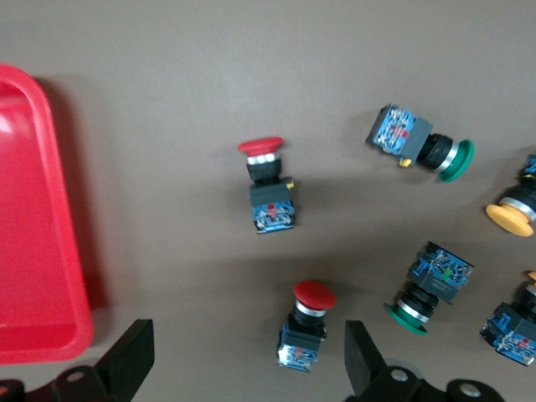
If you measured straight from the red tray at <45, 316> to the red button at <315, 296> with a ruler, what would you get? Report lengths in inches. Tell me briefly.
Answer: Approximately 11.1 inches.
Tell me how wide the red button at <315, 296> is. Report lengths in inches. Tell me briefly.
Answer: About 1.5 inches across.
